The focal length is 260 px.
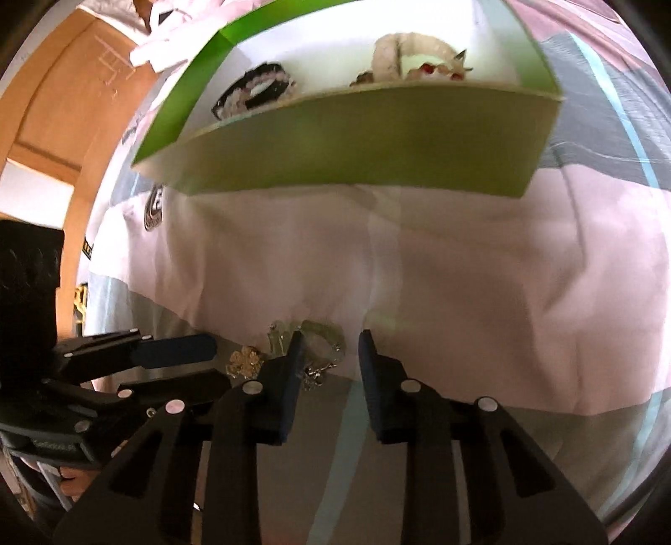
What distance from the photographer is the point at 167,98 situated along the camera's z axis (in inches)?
6.49

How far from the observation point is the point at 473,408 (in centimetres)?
6.6

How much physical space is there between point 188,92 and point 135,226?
0.642ft

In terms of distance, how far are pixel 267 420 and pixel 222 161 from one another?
141 mm

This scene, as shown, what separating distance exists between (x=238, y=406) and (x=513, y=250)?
5.18 inches

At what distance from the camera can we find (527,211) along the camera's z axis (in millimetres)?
101

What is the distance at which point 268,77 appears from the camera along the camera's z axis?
0.587 ft

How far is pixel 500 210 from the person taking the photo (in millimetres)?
107

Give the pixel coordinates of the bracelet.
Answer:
(325, 336)

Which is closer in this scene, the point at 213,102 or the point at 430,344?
the point at 430,344

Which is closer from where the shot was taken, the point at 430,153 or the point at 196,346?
the point at 430,153

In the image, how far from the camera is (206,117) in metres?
0.213

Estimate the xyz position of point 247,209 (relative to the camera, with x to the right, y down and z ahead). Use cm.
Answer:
(-6.1, -4.7, 17.8)

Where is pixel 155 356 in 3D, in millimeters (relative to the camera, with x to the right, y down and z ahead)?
(-110, 52, 128)

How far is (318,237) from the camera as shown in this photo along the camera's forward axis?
148mm

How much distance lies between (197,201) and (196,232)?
3.3cm

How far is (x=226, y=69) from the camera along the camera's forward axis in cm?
21.0

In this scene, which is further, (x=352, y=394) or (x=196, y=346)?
(x=196, y=346)
